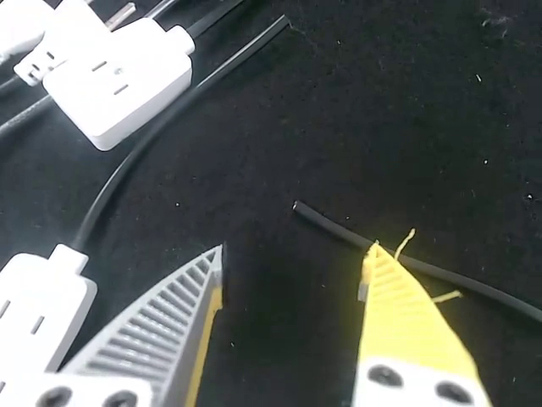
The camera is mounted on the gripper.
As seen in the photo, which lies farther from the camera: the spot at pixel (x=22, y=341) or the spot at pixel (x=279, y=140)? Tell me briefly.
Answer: That's the spot at pixel (x=279, y=140).
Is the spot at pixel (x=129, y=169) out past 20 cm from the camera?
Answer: nope
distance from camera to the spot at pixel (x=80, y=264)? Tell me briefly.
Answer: I'd estimate 14.1 cm.
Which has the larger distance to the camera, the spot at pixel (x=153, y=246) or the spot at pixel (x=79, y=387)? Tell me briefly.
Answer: The more distant is the spot at pixel (x=153, y=246).
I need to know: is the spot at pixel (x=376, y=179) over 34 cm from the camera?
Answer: nope
